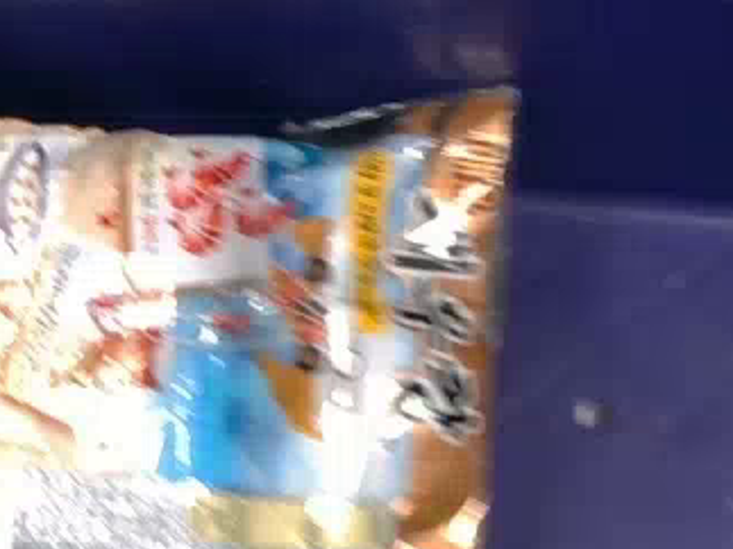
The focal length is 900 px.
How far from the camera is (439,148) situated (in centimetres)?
19.8

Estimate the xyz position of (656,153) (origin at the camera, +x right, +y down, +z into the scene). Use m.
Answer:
(0.069, -0.029, 0.224)

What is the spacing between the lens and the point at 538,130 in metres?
0.22

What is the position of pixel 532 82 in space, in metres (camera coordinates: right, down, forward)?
(0.036, -0.042, 0.206)

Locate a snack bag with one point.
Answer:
(221, 409)

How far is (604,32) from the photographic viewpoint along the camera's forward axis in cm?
18.7

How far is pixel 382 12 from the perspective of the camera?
193mm

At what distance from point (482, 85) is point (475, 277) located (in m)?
0.05

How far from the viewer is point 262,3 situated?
0.647ft

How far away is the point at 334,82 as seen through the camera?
220 mm

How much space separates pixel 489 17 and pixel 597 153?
0.06 m

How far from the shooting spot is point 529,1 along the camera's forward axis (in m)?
0.18

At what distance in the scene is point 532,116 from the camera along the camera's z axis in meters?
0.22
